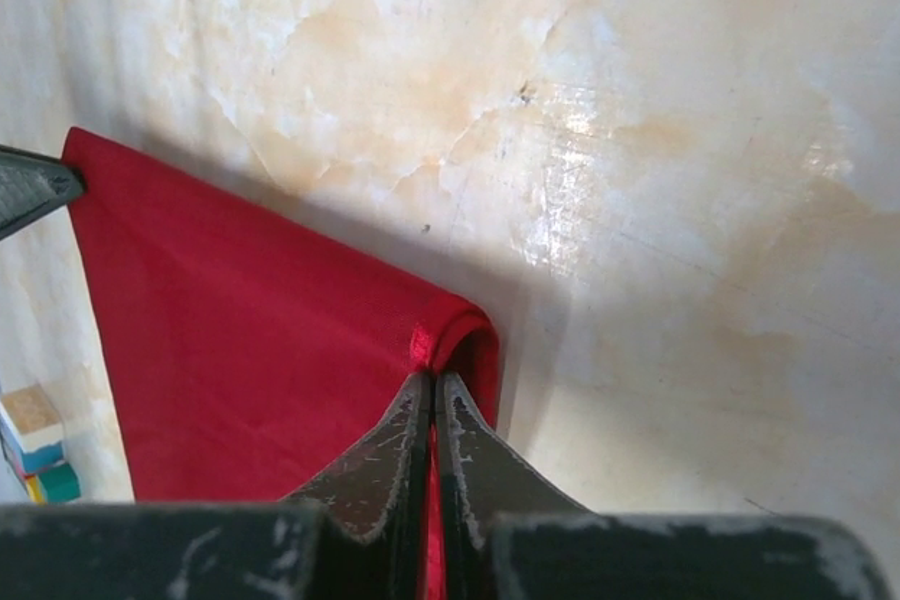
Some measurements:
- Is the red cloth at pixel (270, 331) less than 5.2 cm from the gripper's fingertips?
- Nope.
